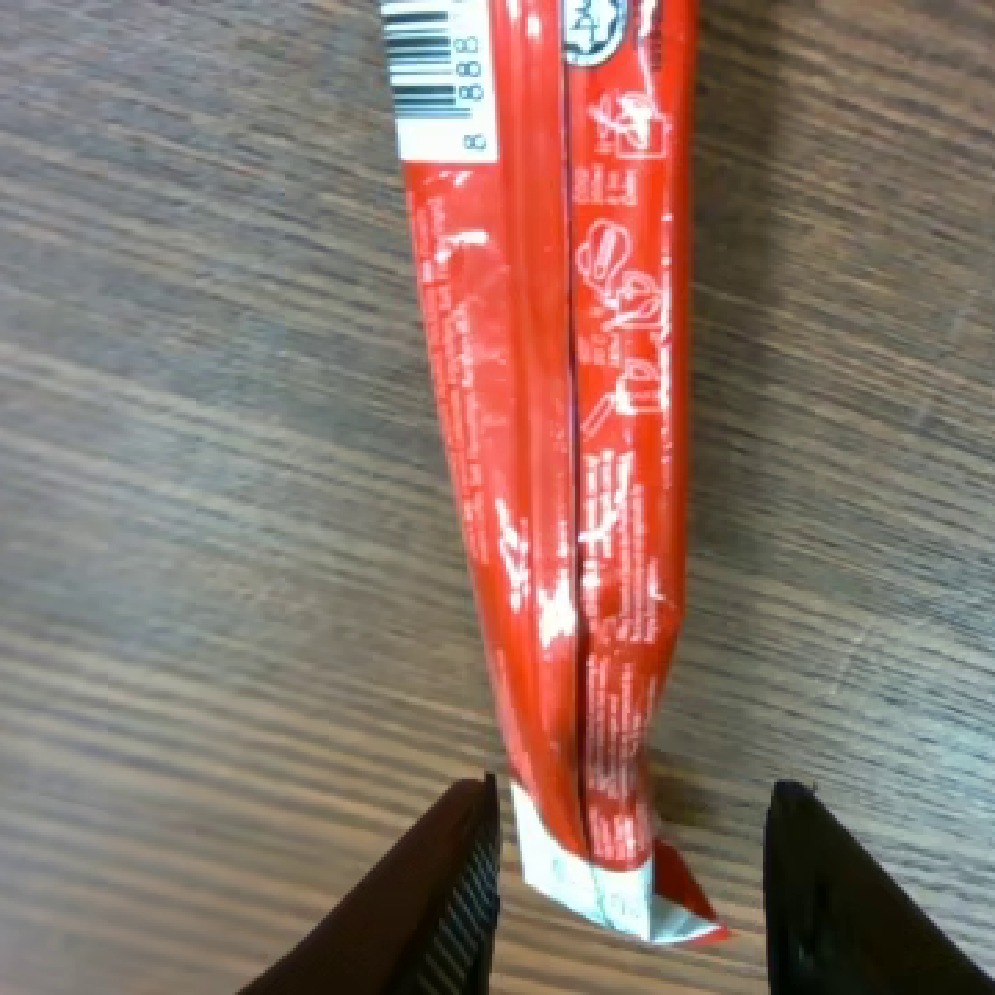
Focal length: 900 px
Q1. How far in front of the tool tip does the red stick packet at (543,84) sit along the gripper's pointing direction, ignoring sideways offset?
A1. 0.4 in

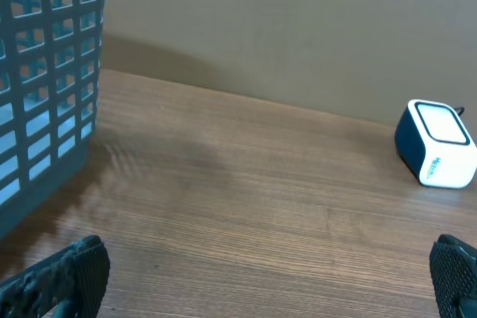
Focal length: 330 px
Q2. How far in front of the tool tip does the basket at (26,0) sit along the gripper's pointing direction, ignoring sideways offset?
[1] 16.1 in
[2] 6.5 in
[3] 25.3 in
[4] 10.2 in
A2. 2

